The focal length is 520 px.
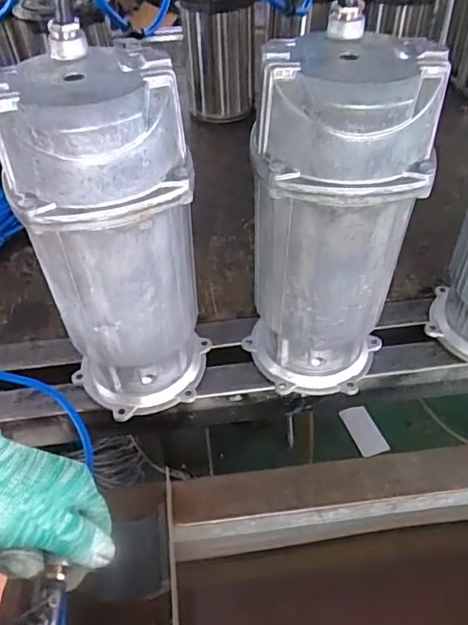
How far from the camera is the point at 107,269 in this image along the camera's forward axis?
372 mm

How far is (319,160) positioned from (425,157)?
3.23 inches

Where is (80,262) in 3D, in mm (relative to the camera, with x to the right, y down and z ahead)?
(-109, -35, 369)

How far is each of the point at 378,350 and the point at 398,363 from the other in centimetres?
2.6

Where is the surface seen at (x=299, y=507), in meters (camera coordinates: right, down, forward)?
(0.056, 0.167, 0.441)

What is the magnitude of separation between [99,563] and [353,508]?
221mm

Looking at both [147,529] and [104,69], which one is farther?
[147,529]

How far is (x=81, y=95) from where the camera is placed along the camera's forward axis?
31.5 centimetres

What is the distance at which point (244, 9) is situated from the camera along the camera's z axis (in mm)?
819

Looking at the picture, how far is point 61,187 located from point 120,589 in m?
0.297

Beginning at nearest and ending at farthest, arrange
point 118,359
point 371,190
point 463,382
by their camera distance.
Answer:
point 371,190 < point 118,359 < point 463,382

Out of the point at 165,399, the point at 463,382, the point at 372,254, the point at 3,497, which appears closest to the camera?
the point at 3,497

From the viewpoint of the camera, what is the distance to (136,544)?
0.411 meters

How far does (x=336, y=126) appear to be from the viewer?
32.6 centimetres

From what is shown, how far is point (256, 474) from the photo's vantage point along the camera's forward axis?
0.462 m

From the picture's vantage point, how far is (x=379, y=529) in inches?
19.75

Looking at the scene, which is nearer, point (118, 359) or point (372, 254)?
point (372, 254)

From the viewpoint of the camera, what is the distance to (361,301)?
430 mm

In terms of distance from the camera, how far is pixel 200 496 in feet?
1.473

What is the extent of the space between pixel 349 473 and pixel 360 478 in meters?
0.010

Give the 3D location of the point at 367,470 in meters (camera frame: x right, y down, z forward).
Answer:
(0.121, 0.143, 0.468)

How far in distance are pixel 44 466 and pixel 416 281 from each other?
1.519 feet

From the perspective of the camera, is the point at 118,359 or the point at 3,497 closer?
the point at 3,497
